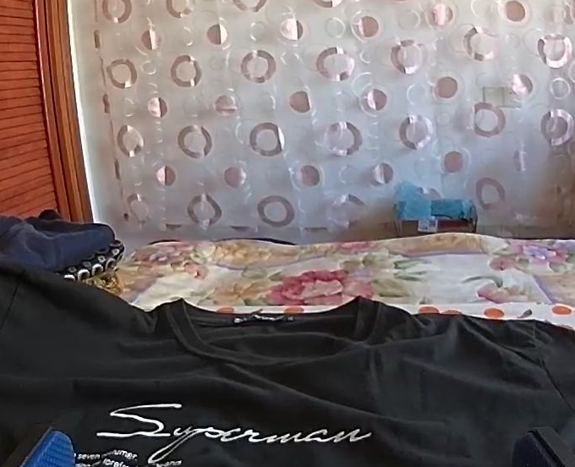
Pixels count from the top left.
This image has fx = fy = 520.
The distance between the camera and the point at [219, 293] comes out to 117 cm.
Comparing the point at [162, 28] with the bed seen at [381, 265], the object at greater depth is the point at [162, 28].
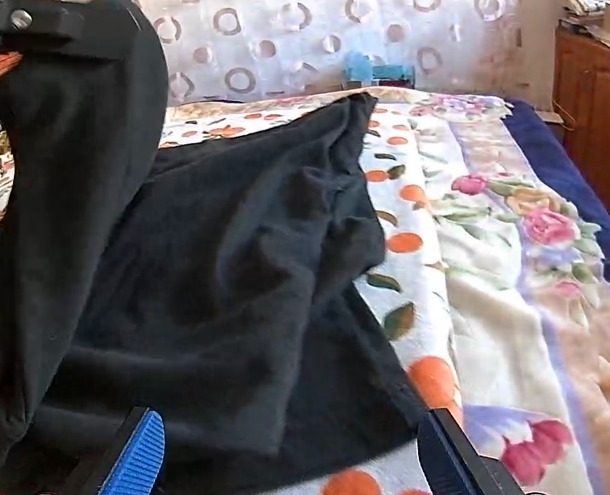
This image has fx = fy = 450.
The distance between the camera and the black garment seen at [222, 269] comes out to 23 cm.
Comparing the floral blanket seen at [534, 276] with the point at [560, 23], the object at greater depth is the point at [560, 23].
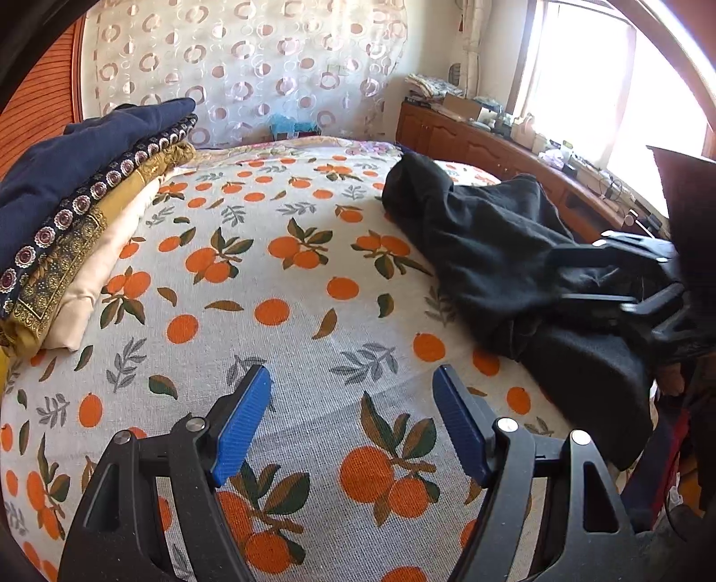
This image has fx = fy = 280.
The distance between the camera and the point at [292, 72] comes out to 138 cm.
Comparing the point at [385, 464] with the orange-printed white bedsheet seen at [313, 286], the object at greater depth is the orange-printed white bedsheet seen at [313, 286].
